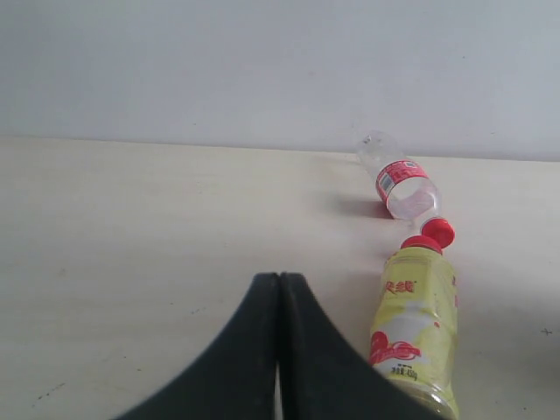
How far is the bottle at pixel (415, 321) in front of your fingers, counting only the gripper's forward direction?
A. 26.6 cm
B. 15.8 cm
B. 15.8 cm
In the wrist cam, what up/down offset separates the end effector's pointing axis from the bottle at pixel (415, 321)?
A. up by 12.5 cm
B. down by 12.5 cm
B. down by 12.5 cm
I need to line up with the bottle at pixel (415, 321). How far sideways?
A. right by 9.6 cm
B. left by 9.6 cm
A. right by 9.6 cm
